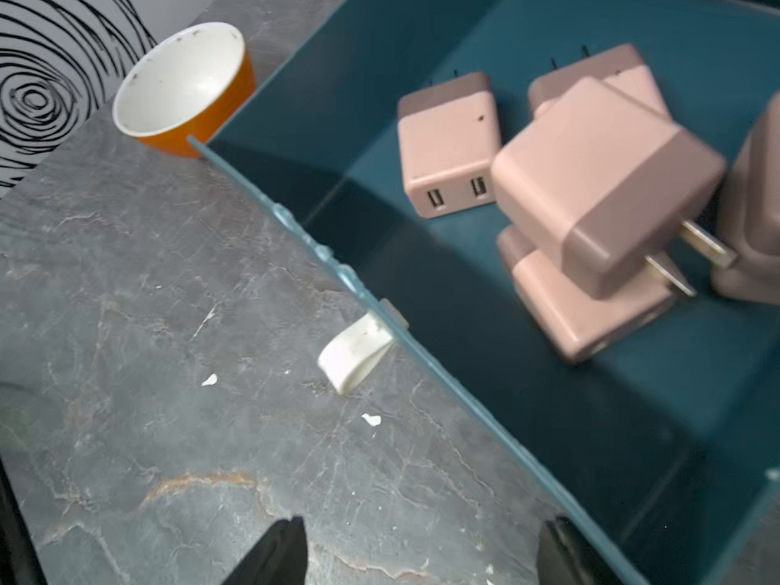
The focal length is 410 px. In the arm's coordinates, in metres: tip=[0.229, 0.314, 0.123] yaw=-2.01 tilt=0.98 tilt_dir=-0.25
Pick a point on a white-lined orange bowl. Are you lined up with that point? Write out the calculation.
White-lined orange bowl: pixel (183, 86)
Going straight down, the gripper lands at: (488, 538)
Error right in the picture ≈ -0.243 m
Error up in the picture ≈ 0.324 m
Picture right, in the arm's axes = (cos(yaw), sin(yaw)) = (cos(-2.01), sin(-2.01)) = (-0.425, -0.905)
Picture up, in the arm's axes = (-sin(yaw), cos(yaw)) = (0.905, -0.425)
Move = error right * picture right + error up * picture up = -0.243 * (-0.425, -0.905) + 0.324 * (0.905, -0.425) = (0.396, 0.082) m
Target = tip + move = (0.229, 0.314) + (0.396, 0.082) = (0.625, 0.396) m
Length of the move = sqrt(0.396^2 + 0.082^2) = 0.404 m
Lined up (within 0.02 m)? 0.404 >= 0.02, so no
